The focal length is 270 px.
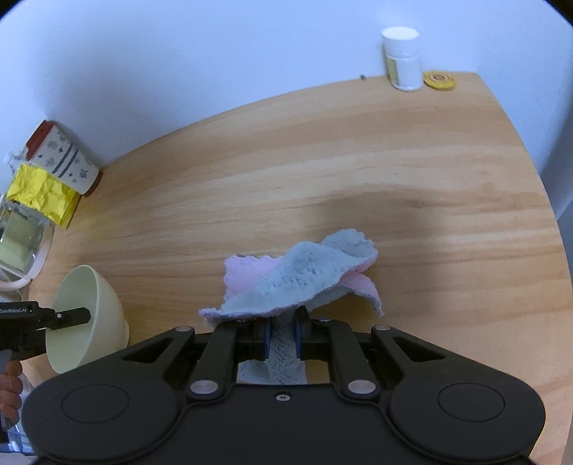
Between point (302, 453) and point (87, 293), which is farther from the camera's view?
point (87, 293)

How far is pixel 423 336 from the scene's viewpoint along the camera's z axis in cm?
14.9

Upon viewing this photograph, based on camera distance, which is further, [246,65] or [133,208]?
[133,208]

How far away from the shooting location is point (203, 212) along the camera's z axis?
0.887 feet

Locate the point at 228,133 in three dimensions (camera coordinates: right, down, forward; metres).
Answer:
(-0.081, -0.148, 0.311)

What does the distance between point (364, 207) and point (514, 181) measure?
13.6cm

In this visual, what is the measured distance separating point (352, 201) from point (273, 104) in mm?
189

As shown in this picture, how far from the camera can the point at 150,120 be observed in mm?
343

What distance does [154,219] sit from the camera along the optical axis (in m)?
0.305

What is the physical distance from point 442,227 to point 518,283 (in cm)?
7.2

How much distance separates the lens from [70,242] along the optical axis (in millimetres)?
388

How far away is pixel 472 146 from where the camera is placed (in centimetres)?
18.3

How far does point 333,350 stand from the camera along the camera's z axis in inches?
3.03

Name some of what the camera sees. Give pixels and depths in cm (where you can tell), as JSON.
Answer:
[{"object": "blue-pink cloth", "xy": [304, 279]}, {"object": "cream bowl", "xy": [109, 316], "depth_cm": 17.9}]

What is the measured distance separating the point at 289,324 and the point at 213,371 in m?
0.059

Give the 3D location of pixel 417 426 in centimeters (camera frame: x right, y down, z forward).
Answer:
(2.4, 3.4, 3.9)

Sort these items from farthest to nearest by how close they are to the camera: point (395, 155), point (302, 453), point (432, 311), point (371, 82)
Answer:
point (371, 82)
point (395, 155)
point (432, 311)
point (302, 453)

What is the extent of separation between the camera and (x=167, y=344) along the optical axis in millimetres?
78
